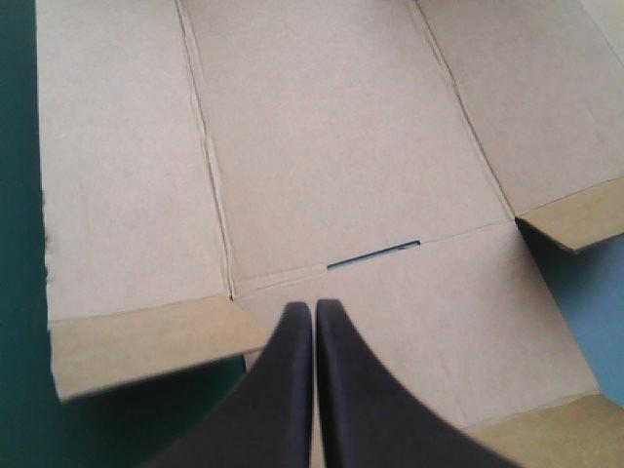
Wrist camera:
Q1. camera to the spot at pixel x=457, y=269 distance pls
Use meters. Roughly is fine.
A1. 0.29 meters.

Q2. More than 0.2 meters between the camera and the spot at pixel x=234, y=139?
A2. Yes.

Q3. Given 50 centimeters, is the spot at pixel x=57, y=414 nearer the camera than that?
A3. Yes.

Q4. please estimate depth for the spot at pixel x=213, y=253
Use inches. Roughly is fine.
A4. 12 inches.

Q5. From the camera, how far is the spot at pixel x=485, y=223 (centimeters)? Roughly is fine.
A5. 30 centimeters.

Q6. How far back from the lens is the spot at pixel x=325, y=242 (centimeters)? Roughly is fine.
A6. 30 centimeters.

